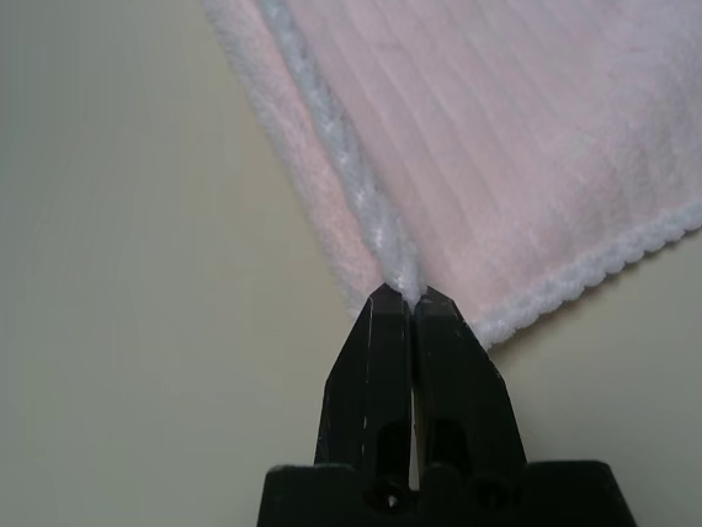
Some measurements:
### From the camera, how far is point [281, 67]?
[A] 0.377m
[B] 0.115m
[C] 0.170m
[D] 0.253m
C

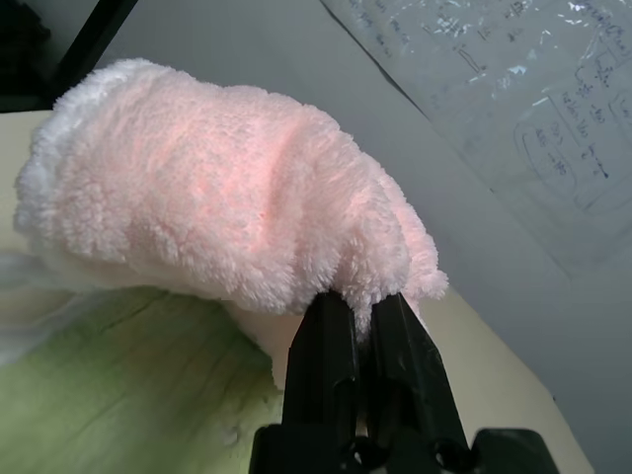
### From the camera, how far is point [324, 271]?
[A] 0.457m
[B] 0.991m
[C] 0.097m
[D] 0.211m
C

